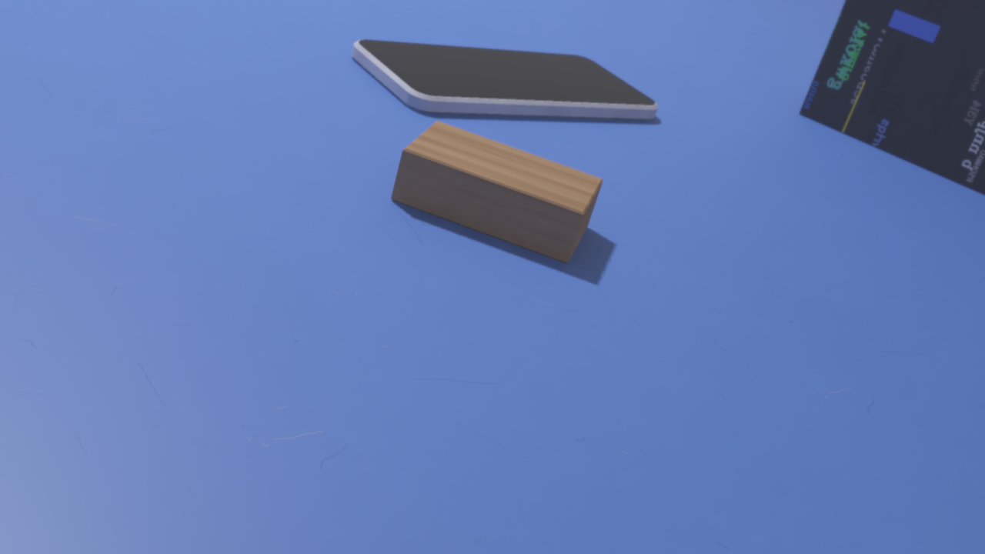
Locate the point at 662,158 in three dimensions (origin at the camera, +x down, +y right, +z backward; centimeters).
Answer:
(-5.6, 8.0, -51.9)

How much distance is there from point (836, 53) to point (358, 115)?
0.307 meters

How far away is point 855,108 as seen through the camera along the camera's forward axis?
0.633 metres

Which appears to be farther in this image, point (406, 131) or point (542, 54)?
point (542, 54)

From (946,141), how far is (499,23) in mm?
260

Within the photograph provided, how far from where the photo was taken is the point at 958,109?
0.602 meters

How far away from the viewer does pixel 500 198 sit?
0.388 m

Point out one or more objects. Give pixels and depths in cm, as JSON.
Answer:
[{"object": "block", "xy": [497, 190], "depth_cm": 38.7}]

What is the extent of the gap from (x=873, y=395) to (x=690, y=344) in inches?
2.46

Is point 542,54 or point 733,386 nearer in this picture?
point 733,386

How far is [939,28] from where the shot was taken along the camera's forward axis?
1.960 feet

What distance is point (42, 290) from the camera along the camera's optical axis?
0.962 ft

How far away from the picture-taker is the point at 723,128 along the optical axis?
587 millimetres

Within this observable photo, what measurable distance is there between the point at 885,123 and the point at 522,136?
247 mm

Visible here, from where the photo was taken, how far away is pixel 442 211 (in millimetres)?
396

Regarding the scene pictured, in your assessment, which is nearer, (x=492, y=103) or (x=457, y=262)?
(x=457, y=262)

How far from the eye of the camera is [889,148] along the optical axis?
0.628 meters

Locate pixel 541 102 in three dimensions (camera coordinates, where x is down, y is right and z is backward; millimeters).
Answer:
(-82, 23, -520)
